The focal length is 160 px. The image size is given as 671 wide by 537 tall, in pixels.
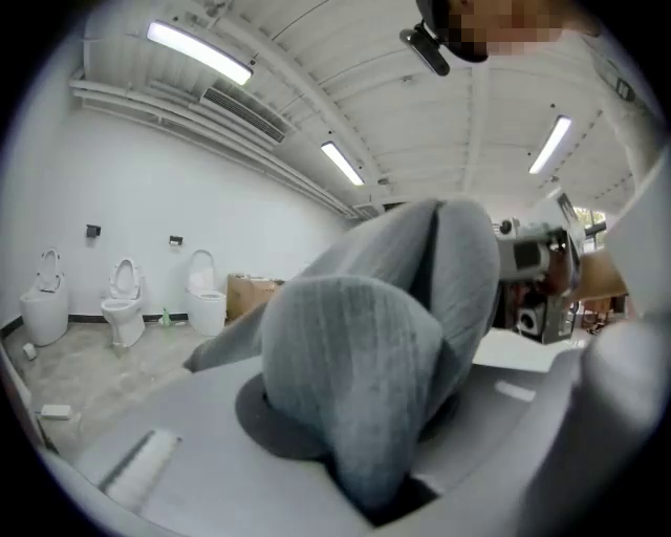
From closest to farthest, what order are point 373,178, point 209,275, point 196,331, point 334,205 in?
point 196,331, point 209,275, point 373,178, point 334,205

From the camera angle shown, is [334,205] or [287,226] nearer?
[287,226]

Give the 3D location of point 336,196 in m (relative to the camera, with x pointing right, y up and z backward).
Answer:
(-0.058, 1.737, -3.754)

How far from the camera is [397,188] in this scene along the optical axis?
127.76 inches

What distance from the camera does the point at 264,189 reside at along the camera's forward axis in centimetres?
243.3

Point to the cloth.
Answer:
[356, 357]

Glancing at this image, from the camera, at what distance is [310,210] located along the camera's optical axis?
3449 mm

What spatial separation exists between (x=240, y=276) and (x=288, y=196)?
1831 millimetres

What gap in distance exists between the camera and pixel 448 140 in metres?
1.638

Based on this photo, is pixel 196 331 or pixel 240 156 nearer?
pixel 196 331

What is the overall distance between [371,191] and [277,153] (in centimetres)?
221.1

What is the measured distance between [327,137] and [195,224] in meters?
2.254

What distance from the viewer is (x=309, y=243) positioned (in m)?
3.479

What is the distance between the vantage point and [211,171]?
1.665 m

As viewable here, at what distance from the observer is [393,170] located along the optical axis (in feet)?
8.653

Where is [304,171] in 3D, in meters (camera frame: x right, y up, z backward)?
(-0.690, 1.933, -2.903)

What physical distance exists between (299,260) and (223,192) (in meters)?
1.869

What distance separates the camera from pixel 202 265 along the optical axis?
1.619 meters
